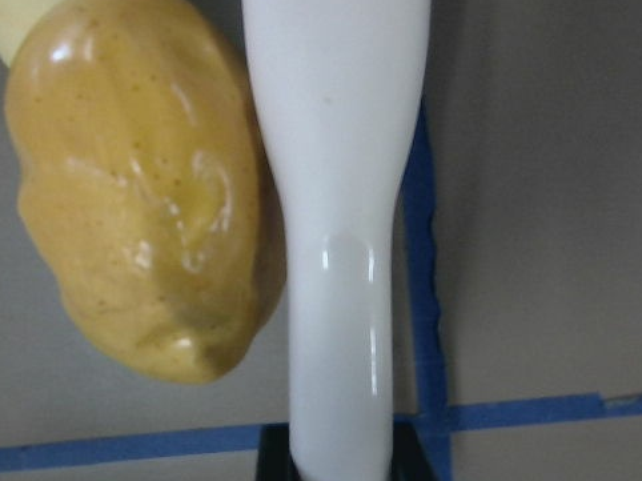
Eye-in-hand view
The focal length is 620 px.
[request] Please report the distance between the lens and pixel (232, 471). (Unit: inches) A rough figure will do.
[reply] 8 inches
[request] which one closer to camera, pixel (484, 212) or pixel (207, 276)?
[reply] Pixel (207, 276)
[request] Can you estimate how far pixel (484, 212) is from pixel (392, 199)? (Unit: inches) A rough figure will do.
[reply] 3 inches
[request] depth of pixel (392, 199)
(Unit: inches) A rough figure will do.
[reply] 5 inches
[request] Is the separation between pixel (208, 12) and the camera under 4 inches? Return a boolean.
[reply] False
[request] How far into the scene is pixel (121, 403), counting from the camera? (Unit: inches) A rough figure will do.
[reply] 8 inches
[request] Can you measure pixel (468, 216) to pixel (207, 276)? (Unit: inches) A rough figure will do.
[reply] 4 inches
